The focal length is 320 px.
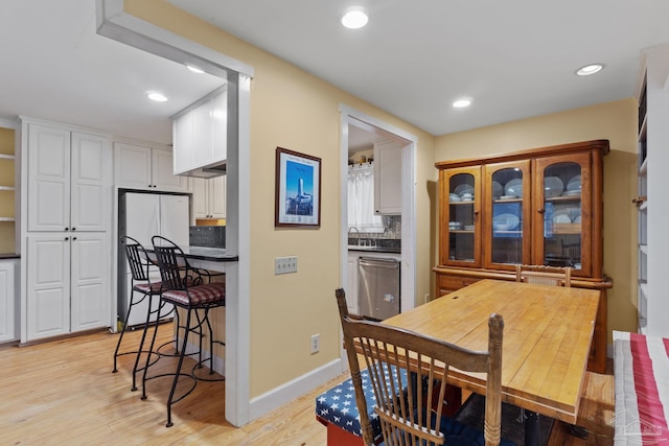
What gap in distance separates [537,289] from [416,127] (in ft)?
7.12

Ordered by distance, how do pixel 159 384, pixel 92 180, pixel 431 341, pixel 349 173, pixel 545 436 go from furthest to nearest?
pixel 349 173 > pixel 92 180 > pixel 159 384 > pixel 545 436 > pixel 431 341

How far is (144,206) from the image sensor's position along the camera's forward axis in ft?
13.0

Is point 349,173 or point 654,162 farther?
point 349,173

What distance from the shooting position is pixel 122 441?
72.0 inches

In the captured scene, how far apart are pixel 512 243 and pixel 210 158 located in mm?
2964

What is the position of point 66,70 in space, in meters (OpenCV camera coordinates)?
(-1.95, -1.11, 2.36)

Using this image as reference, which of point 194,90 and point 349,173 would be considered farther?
point 349,173

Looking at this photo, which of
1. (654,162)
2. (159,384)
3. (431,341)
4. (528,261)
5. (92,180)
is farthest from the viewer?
(92,180)

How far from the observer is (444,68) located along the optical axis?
2.31 m

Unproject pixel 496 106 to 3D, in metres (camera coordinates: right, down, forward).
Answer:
(1.51, -1.09, 3.03)

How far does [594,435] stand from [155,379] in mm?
2897

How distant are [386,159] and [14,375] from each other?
4.21 meters

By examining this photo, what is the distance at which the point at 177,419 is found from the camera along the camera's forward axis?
6.70 ft

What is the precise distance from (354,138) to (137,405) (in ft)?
11.5

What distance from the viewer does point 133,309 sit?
383 centimetres

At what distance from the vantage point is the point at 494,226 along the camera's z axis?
10.9ft

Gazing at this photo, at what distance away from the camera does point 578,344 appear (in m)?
1.18

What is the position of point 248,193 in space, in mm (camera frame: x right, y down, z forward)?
(-532, -181, 2002)

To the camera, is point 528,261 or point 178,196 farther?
point 178,196

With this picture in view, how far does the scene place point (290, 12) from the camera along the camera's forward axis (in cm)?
172

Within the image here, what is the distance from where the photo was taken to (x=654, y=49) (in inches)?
80.2

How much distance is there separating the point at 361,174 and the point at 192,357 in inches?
127
